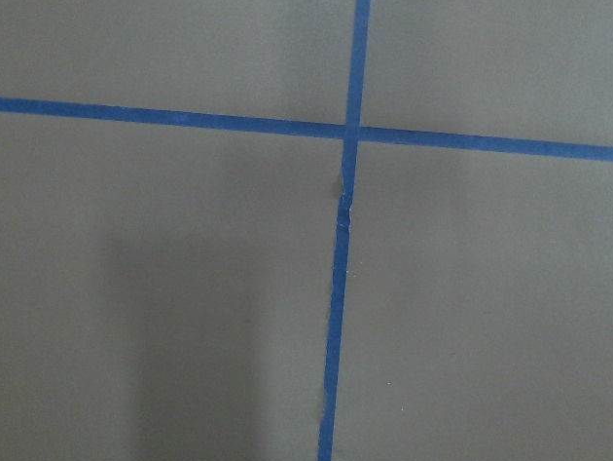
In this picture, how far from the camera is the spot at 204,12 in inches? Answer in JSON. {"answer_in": 12.5}
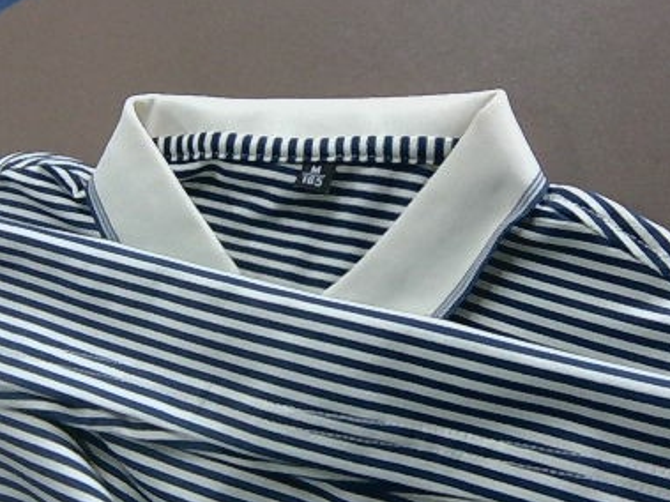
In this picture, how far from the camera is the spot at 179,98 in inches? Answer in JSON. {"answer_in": 13.4}
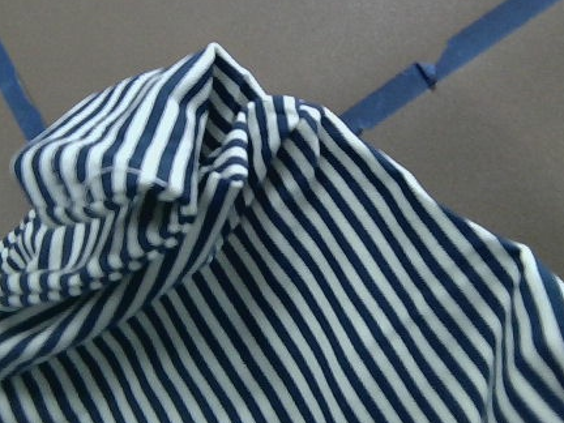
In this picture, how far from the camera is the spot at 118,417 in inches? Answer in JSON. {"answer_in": 7.8}
